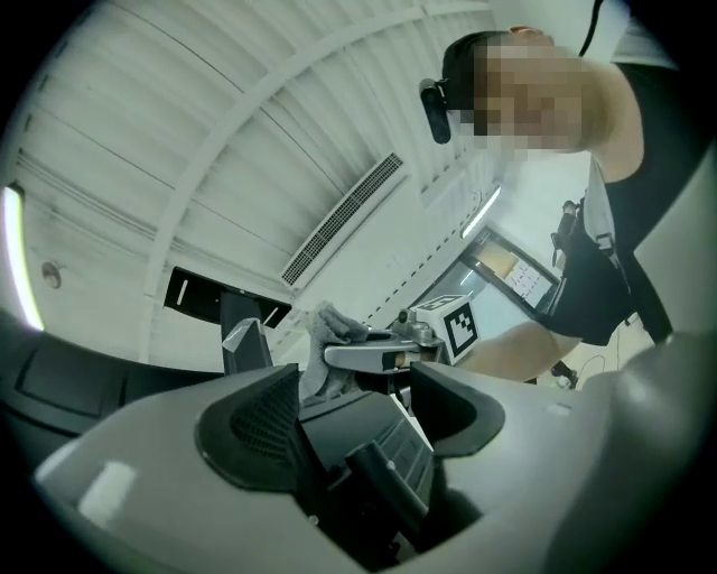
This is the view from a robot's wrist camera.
What is the distance between the camera and the spot at (288, 137), in centimetres?
Answer: about 90.2 centimeters
does the camera sit more than 60 centimeters from the spot at (249, 142)
Reply YES or NO.
Answer: YES
In this picture, how far from the camera is the spot at (280, 132), in centimetres?
Answer: about 85.7 centimeters
